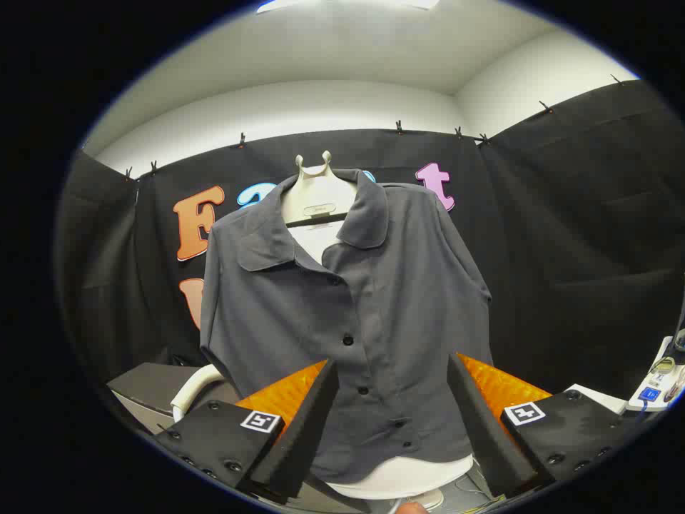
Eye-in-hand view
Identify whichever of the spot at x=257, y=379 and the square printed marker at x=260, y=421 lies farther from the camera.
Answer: the spot at x=257, y=379
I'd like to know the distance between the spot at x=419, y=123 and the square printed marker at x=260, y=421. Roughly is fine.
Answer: 69 inches
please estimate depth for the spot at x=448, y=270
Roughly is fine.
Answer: 14 inches
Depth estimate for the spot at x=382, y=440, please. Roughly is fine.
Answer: 11 inches
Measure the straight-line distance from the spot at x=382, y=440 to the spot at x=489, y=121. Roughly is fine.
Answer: 78 inches
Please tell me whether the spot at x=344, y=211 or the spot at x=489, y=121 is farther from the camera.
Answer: the spot at x=489, y=121
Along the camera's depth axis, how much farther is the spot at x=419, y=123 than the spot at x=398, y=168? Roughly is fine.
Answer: 7 inches
